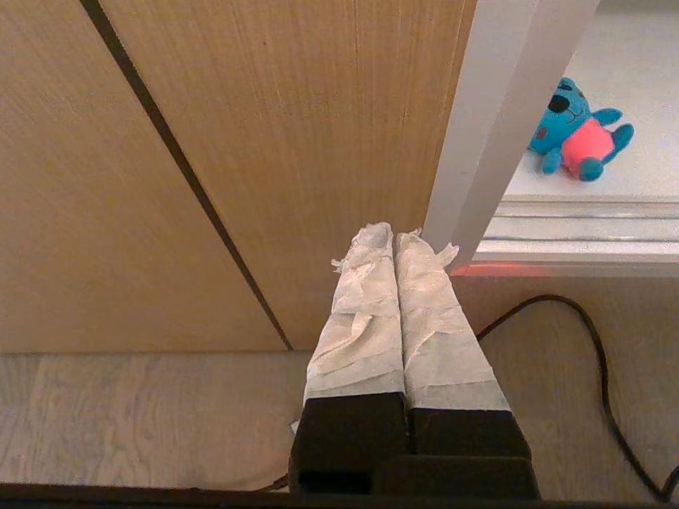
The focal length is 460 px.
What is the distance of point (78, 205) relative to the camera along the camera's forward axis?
0.325 metres

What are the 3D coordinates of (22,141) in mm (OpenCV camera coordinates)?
(-182, -65, 264)

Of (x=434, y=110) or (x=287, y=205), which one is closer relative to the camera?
(x=434, y=110)

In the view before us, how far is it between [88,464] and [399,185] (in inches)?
25.39

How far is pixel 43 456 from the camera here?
2.203 ft

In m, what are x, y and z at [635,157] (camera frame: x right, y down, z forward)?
(0.489, -0.161, 0.752)

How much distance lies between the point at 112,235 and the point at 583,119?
674mm

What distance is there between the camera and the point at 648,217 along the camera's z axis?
71.4 centimetres

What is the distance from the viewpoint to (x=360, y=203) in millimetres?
325

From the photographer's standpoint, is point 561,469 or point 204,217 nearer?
point 204,217

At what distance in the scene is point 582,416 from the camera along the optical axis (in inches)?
26.05

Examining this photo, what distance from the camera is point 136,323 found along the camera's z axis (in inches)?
22.80

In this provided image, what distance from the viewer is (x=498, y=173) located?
0.501 m

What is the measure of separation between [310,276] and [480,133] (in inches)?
8.35

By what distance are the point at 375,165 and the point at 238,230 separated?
0.430 feet

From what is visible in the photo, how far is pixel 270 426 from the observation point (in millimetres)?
675

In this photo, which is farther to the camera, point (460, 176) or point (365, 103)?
point (460, 176)

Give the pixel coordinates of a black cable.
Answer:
(605, 382)
